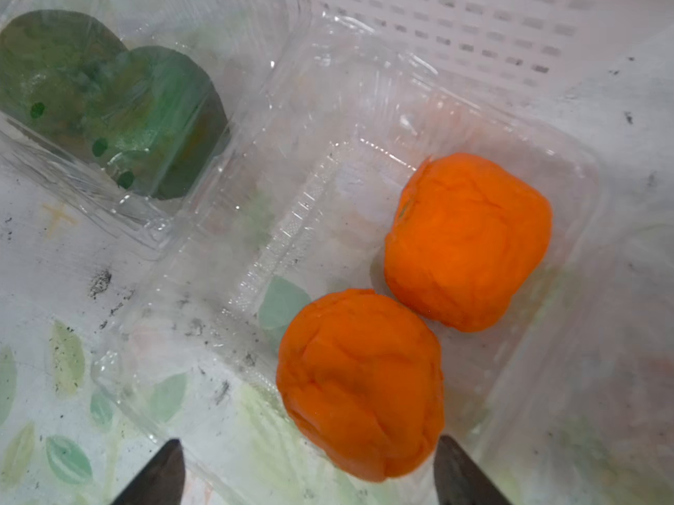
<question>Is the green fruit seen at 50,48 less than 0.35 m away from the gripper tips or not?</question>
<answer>yes</answer>
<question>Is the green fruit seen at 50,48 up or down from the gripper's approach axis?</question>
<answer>up</answer>
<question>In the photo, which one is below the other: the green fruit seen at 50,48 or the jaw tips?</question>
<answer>the jaw tips</answer>
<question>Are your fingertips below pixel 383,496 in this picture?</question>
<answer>no</answer>
